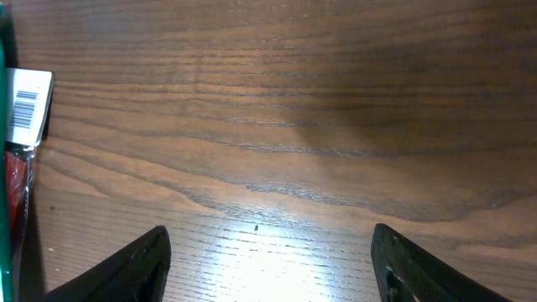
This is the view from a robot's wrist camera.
To get my fingers lined up with the barcode, which way and how far do I move sideways?
A. 21 cm to the left
B. 21 cm to the right
A
Forward distance along the gripper's axis, fingertips to the barcode?
A. 15 cm
B. 57 cm
C. 108 cm
D. 30 cm
A
